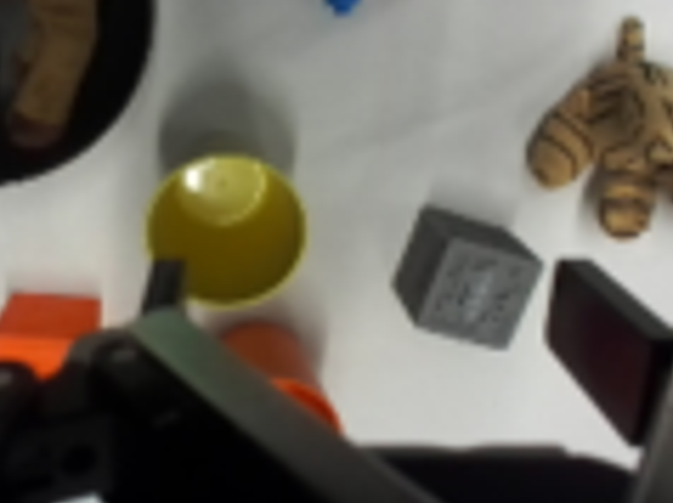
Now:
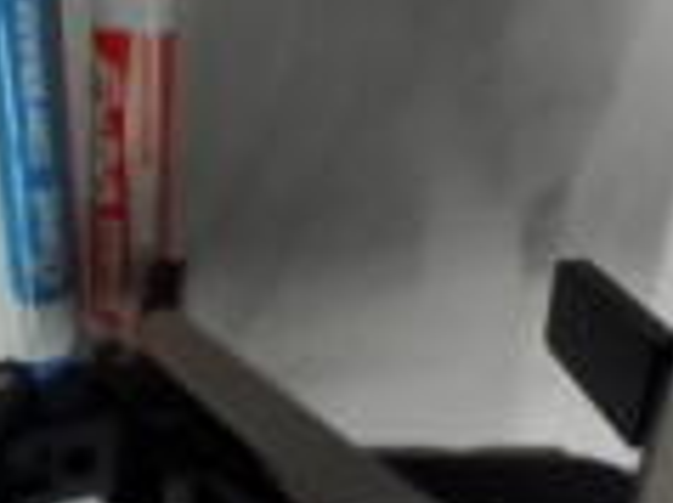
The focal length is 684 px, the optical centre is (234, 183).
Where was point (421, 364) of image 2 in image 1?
out of view
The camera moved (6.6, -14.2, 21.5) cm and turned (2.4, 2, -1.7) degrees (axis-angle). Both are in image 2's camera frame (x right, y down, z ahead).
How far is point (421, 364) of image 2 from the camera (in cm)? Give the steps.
Same point in image 1: out of view, so can't triangulate
Depth by eye ≈ 17.4 cm
